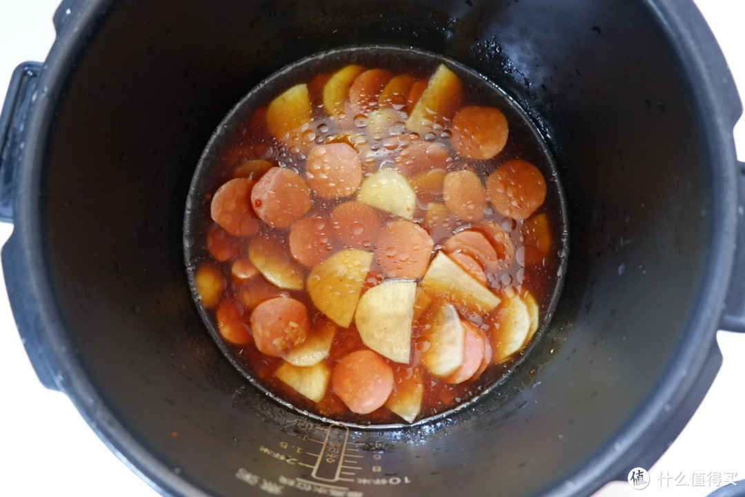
Estimate how far from the lens the red broth at (375, 237) is.
(A) 61.9cm (B) 41.5cm
B
What depth would a depth sensor at the camera report for the yellow potato wedge at (388, 318)?
(A) 24.7cm (B) 66.0cm (C) 40.4cm (D) 15.1cm
C
From the camera's point of view, is the point at (323, 104) or the point at (12, 130) farther away?
(A) the point at (323, 104) (B) the point at (12, 130)
A
Of the point at (64, 51) and the point at (526, 179), which lies nearer to the camera?
(A) the point at (526, 179) (B) the point at (64, 51)
B
Estimate the real-world distance between the red broth at (375, 237) and the yellow potato wedge at (388, 318).
(A) 2.5cm (B) 4.7cm
B
